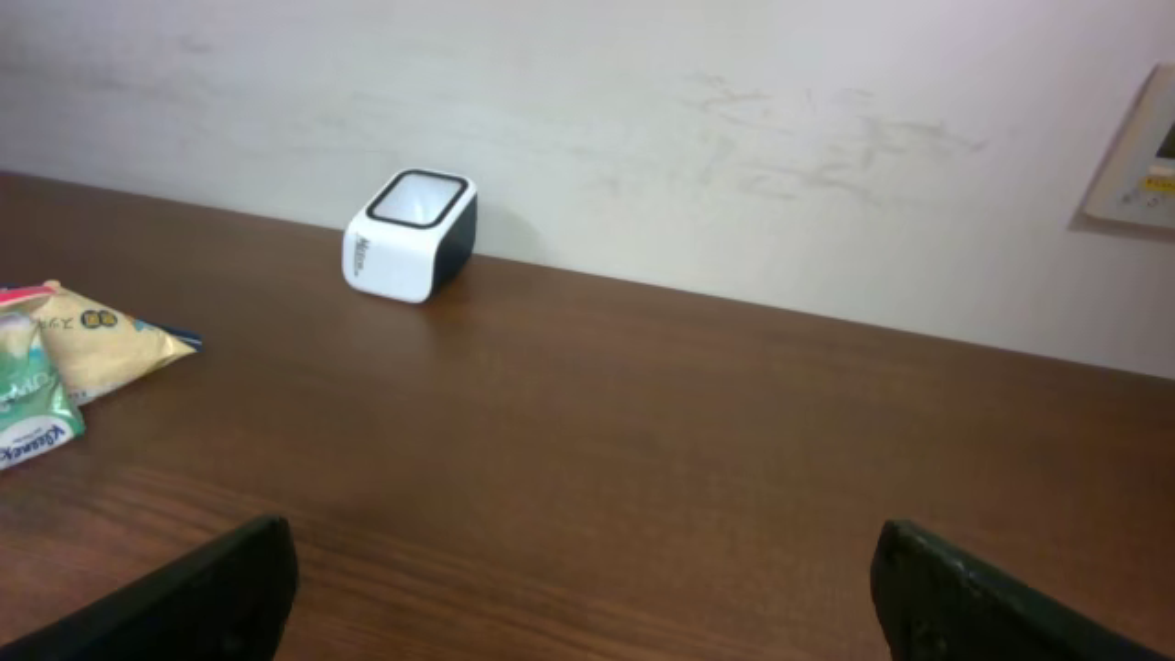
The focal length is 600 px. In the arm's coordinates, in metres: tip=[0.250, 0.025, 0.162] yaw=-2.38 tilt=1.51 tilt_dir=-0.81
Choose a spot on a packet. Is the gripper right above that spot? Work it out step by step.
Packet: pixel (107, 347)
Spot straight below the gripper: below the picture
Error right in the picture ≈ -0.285 m
Error up in the picture ≈ 0.250 m
Picture right, in the arm's axes = (cos(yaw), sin(yaw)) = (cos(-2.38), sin(-2.38)) = (-0.724, -0.690)
Picture up, in the arm's axes = (-sin(yaw), cos(yaw)) = (0.690, -0.724)
Move = error right · picture right + error up · picture up = -0.285 · (-0.724, -0.690) + 0.250 · (0.690, -0.724) = (0.379, 0.016) m
New position = tip + move = (0.250, 0.025) + (0.379, 0.016) = (0.629, 0.041) m
Length of the move = √(0.379² + 0.016²) = 0.379 m
Lined up (within 0.02 m)? 0.379 ≥ 0.02, so no
